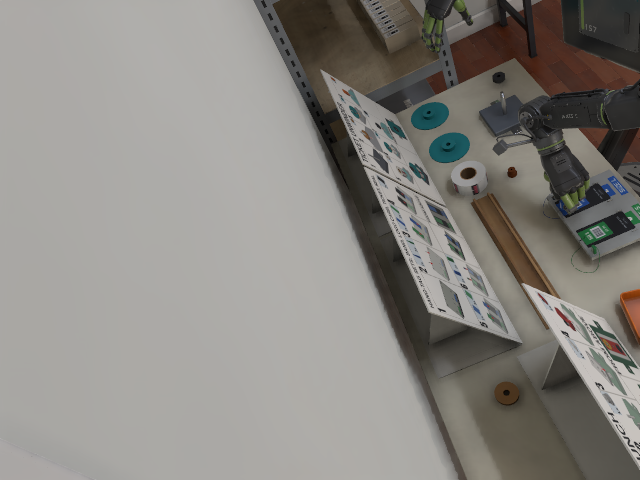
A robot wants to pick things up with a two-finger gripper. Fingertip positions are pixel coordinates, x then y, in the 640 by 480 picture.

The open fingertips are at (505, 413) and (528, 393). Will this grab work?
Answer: No

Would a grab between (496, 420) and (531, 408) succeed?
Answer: No

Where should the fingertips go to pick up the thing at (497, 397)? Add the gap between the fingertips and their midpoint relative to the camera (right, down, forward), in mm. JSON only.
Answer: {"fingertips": [[489, 397], [524, 389]], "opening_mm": 71, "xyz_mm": [380, 312, 1195]}

